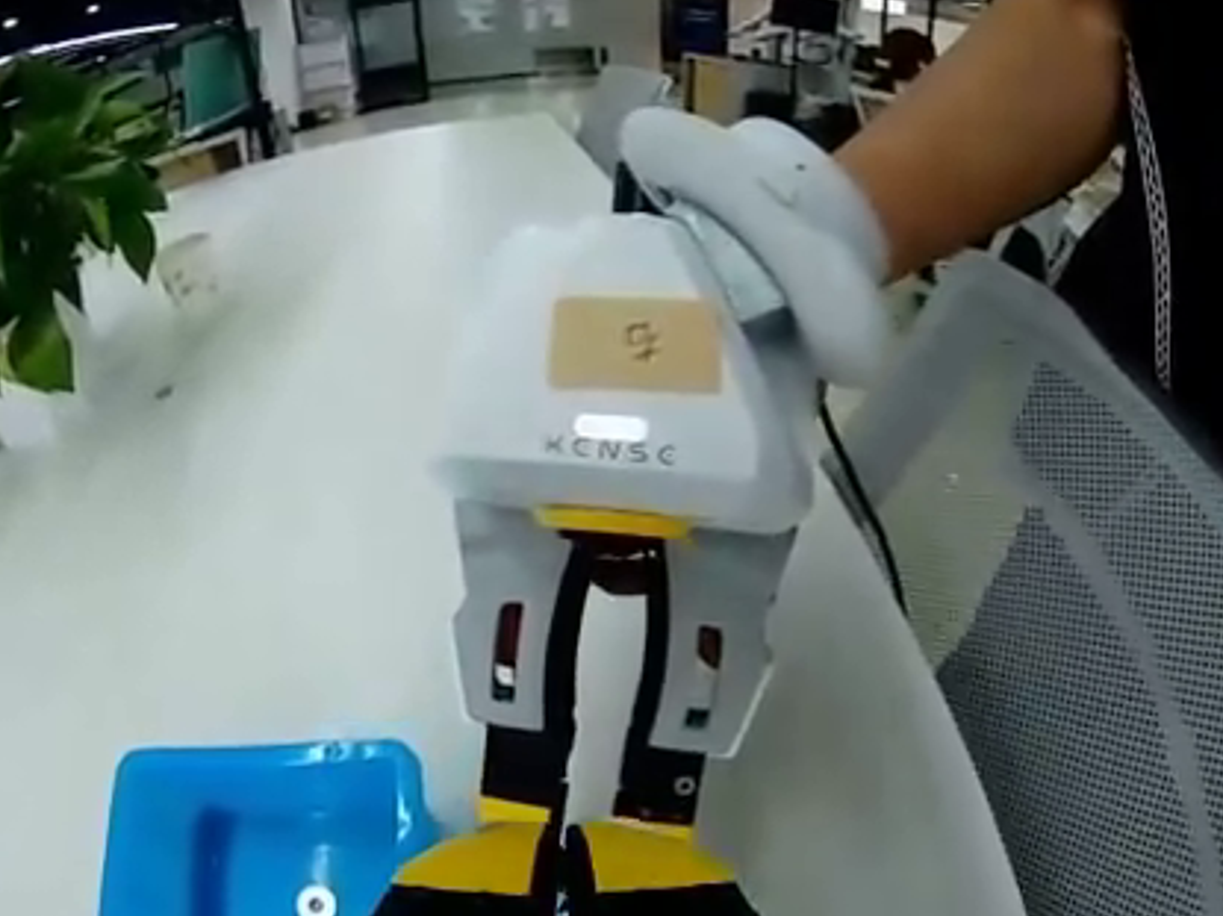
Sliding the tan square sticker over to the blue container @ (x=222, y=835) would move it in the image in this vertical direction: down.
The horizontal direction the blue container @ (x=222, y=835) must move in the image to reach the tan square sticker is right.
Distance to the camera of the blue container @ (x=222, y=835), compared with the tan square sticker: farther.
